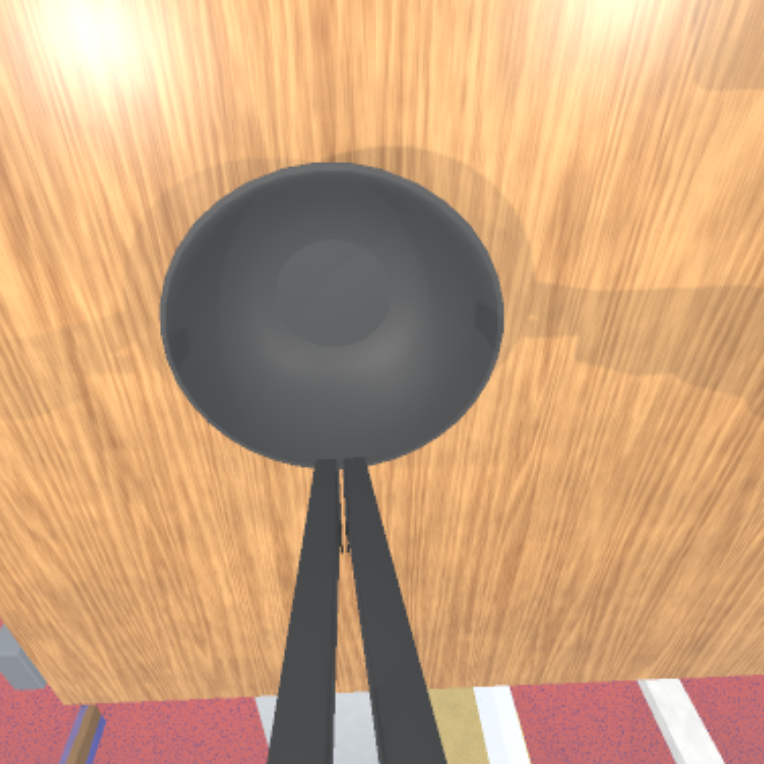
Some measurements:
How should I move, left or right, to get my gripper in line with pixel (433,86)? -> right
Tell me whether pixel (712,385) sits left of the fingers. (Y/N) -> N
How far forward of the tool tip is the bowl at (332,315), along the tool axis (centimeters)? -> 19.4 centimeters
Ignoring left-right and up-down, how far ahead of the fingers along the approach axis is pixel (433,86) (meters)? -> 0.199 meters
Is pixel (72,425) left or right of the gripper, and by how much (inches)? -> left: 8.0 inches
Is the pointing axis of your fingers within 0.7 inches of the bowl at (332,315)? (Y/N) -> N
